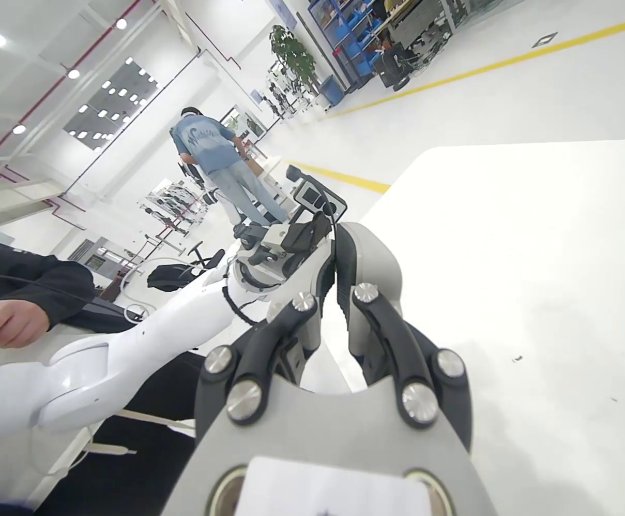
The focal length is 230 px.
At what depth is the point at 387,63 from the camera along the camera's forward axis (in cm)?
299.7

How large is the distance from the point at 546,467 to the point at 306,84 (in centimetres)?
622.9

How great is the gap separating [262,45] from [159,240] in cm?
515.3

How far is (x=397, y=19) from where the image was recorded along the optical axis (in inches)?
113.65

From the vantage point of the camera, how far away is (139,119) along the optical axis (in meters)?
5.31

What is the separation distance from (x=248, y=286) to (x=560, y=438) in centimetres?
36.6

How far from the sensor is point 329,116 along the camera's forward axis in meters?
4.94

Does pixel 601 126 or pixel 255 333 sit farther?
pixel 601 126

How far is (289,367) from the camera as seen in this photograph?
3.28 inches

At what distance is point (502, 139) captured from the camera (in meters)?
1.32

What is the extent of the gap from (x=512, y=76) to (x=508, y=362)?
2.43 metres

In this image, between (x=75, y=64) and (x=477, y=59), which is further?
(x=75, y=64)

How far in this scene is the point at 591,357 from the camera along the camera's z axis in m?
0.23

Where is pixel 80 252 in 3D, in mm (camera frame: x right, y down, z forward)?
(-4873, -174, 5436)

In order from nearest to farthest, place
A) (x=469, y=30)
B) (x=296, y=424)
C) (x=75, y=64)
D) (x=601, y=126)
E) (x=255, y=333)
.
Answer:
(x=296, y=424) < (x=255, y=333) < (x=601, y=126) < (x=469, y=30) < (x=75, y=64)

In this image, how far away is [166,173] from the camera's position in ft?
18.70

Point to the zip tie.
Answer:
[332,215]

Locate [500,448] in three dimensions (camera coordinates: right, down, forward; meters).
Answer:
(0.206, 0.205, 0.251)
